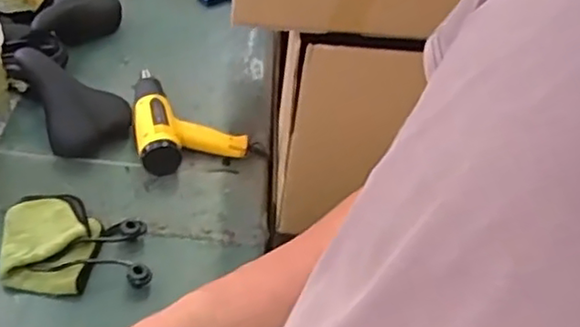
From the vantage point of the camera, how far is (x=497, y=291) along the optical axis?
0.752ft

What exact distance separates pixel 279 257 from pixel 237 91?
850mm

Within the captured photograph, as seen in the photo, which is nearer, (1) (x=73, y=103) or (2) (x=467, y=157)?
(2) (x=467, y=157)

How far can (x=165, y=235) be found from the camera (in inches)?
39.90

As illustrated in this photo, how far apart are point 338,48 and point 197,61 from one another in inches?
22.81

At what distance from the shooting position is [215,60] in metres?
1.361

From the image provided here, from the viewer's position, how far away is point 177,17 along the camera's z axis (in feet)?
4.822

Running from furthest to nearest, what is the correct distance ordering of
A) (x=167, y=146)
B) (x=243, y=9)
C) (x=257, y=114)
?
(x=257, y=114), (x=167, y=146), (x=243, y=9)

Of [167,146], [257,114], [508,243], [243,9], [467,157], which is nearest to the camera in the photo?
[508,243]

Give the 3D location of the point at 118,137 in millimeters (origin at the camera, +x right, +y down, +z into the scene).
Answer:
(-308, -45, 1139)

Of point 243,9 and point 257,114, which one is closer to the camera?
point 243,9

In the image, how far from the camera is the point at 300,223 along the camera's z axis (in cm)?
102.8

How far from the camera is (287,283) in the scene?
47.9 centimetres

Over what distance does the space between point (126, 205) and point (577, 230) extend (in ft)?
2.965

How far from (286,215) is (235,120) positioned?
1.008 ft

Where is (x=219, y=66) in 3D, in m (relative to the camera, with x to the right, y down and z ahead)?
(-0.150, -0.202, 1.351)

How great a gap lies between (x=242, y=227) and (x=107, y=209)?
22.2cm

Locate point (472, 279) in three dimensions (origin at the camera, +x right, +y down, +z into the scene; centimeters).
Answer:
(6.1, 3.9, 24.1)

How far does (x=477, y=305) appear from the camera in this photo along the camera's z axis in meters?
0.235

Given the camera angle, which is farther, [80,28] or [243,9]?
[80,28]

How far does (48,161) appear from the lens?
3.606 ft

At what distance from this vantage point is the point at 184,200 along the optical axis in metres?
1.075

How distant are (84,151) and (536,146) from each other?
989 mm
